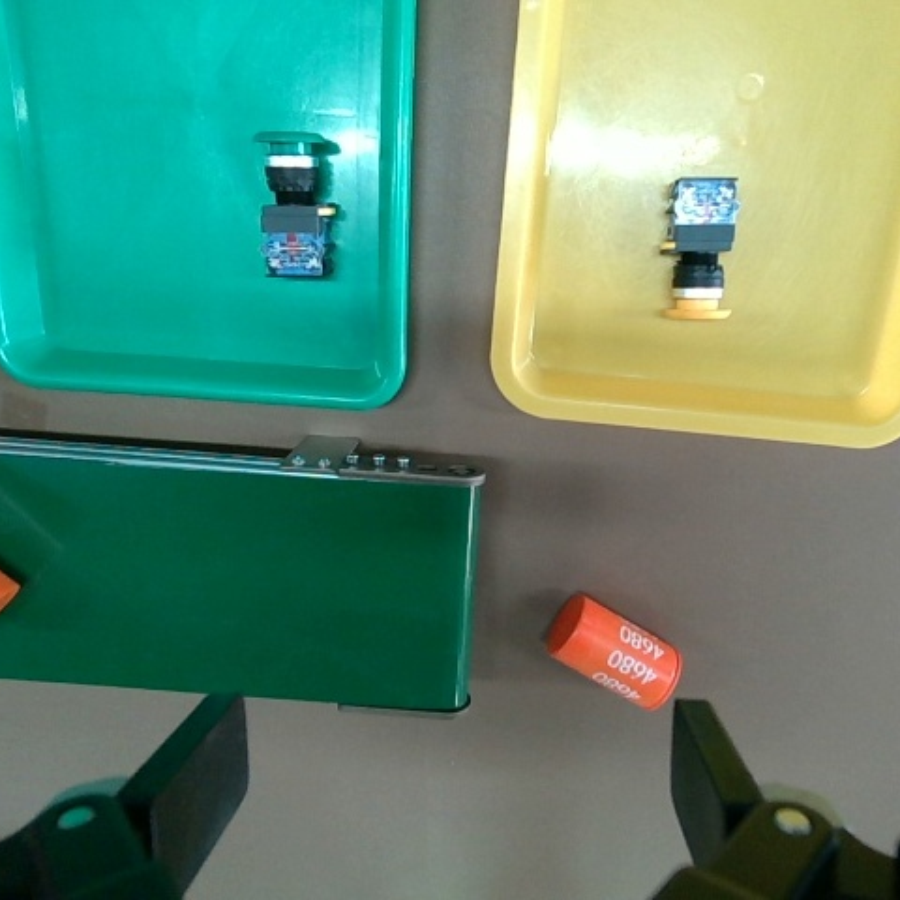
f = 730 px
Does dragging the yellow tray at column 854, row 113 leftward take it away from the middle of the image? no
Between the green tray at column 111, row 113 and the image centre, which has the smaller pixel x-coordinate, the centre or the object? the object
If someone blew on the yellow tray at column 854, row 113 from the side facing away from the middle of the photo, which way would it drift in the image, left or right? left
